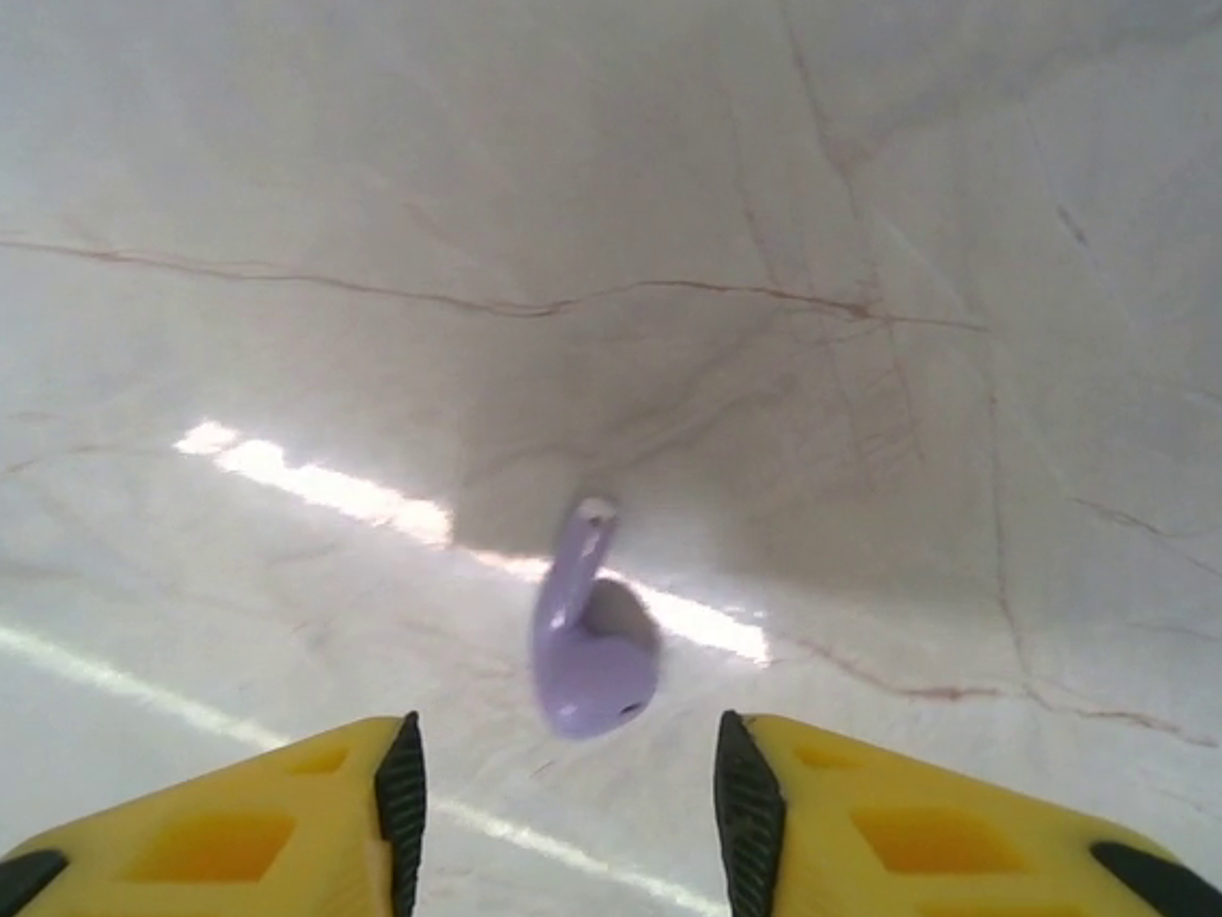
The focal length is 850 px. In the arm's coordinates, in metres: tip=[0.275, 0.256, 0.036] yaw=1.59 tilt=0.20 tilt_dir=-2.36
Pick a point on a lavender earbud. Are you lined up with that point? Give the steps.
Lavender earbud: at (595, 679)
Going straight down, the gripper lands at: (592, 634)
Error right in the image: about 0.000 m
Error up in the image: about -0.007 m
Image right, in the arm's axes = (cos(yaw), sin(yaw)) = (cos(1.59), sin(1.59)) = (-0.019, 1.000)
Image up, in the arm's axes = (-sin(yaw), cos(yaw)) = (-1.000, -0.019)
Move = error right * image right + error up * image up = 0.000 * (-0.019, 1.000) + (-0.007) * (-1.000, -0.019) = (0.007, 0.000) m
Target = tip + move = (0.275, 0.256) + (0.007, 0.000) = (0.282, 0.256) m
Length of the move = sqrt(0.007^2 + 0.000^2) = 0.007 m
Lined up (within 0.02 m)? 0.007 < 0.02, so yes
